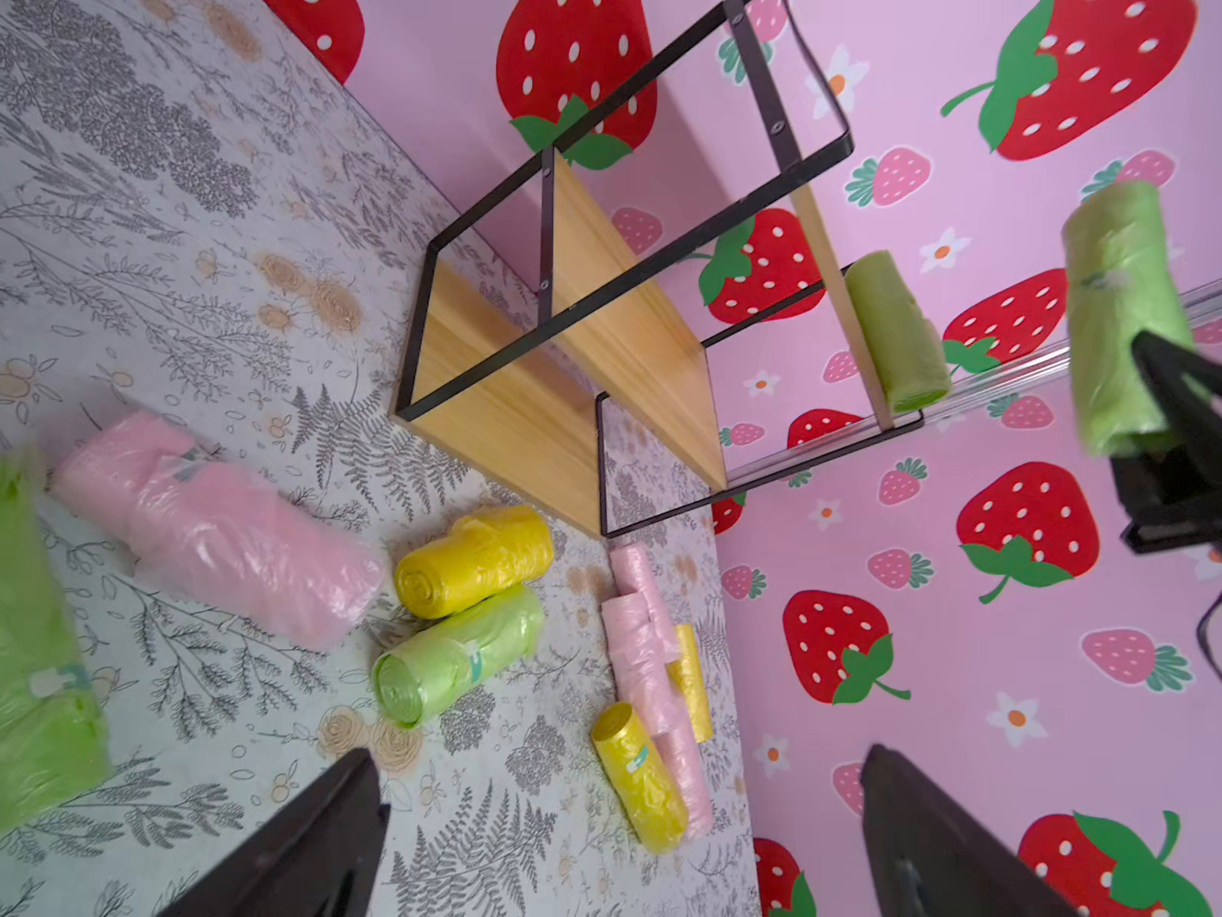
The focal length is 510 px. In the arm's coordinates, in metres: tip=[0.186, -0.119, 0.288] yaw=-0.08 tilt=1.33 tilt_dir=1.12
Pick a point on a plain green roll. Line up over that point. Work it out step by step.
Plain green roll: pixel (901, 335)
Where the gripper would land: (97, 846)
Offset right in the image ≈ 0.261 m
Offset up in the image ≈ 0.327 m
Image right, in the arm's axes = (cos(yaw), sin(yaw)) = (cos(-0.08), sin(-0.08)) = (0.997, -0.080)
Image up, in the arm's axes = (-sin(yaw), cos(yaw)) = (0.080, 0.997)
Move = offset right · image right + offset up · image up = 0.261 · (0.997, -0.080) + 0.327 · (0.080, 0.997) = (0.286, 0.305) m
Target = tip + move = (0.186, -0.119) + (0.286, 0.305) = (0.472, 0.186) m
Length of the move = √(0.286² + 0.305²) = 0.418 m
Lined up before moving (within 0.02 m)? 0.418 ≥ 0.02, so no
